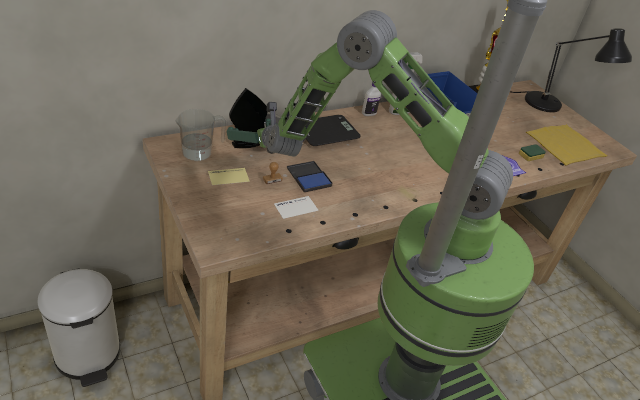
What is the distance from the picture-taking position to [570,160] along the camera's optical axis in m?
2.29

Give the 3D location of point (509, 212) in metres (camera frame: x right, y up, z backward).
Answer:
(0.985, -0.065, -2.959)

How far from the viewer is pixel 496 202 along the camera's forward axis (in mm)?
1249

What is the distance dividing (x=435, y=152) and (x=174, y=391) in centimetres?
151.2

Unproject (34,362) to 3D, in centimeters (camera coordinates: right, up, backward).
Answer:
(-111.5, -63.5, -222.5)

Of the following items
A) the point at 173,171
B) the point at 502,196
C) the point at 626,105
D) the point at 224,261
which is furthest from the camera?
the point at 626,105

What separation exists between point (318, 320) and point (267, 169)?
26.36 inches

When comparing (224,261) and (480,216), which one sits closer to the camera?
(480,216)

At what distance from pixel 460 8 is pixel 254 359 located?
1.63m

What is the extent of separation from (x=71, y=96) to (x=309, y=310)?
1179 mm

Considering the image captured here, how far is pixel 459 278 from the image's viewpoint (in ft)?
4.33

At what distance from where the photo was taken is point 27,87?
174.0 cm

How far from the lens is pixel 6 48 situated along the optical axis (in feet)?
5.39

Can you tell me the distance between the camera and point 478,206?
127.5 cm

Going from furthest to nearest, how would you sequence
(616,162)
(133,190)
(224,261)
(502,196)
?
(616,162), (133,190), (224,261), (502,196)

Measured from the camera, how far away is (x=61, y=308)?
6.502 ft

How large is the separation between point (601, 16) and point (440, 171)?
1.25 m

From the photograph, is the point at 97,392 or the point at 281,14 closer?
the point at 281,14

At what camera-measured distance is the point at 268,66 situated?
2.09 metres

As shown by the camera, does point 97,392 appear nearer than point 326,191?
No

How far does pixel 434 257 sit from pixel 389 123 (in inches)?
45.29

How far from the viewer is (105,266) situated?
2345 millimetres

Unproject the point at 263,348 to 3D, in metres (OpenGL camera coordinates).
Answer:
(-0.212, -0.557, -2.137)
